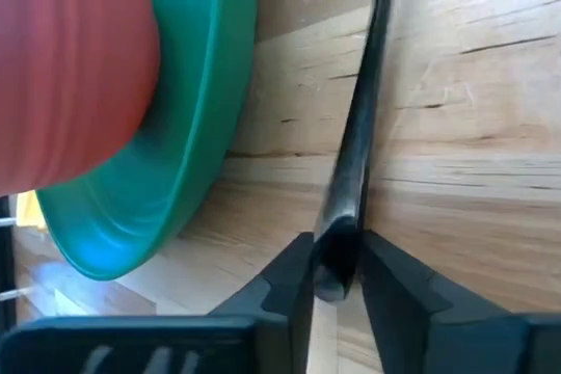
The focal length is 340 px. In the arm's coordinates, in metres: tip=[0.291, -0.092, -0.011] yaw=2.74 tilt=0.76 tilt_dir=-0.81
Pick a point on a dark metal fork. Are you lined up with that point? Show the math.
Dark metal fork: at (357, 135)
Spot straight below the gripper: (341, 245)
Offset right in the image ≈ 0.006 m
Offset up in the image ≈ 0.035 m
Image right, in the arm's axes = (cos(yaw), sin(yaw)) = (cos(2.74), sin(2.74)) = (-0.920, 0.391)
Image up, in the arm's axes = (-sin(yaw), cos(yaw)) = (-0.391, -0.920)
Move = offset right × image right + offset up × image up = 0.006 × (-0.920, 0.391) + 0.035 × (-0.391, -0.920) = (-0.019, -0.030) m
Goal = tip + move = (0.291, -0.092) + (-0.019, -0.030) = (0.272, -0.122) m
Distance to move = √((-0.019)² + (-0.030)²) = 0.036 m
Lined up (within 0.02 m)? 0.036 ≥ 0.02, so no
